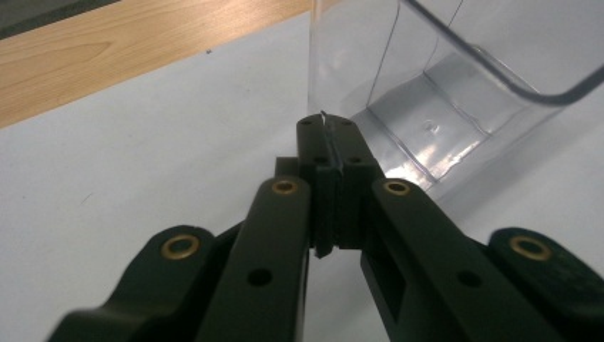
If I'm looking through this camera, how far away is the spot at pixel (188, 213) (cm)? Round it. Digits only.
14
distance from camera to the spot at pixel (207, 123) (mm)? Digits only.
161
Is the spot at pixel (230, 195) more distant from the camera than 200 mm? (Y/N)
N
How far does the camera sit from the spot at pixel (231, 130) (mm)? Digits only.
159
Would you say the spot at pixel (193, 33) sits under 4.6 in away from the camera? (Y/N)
N
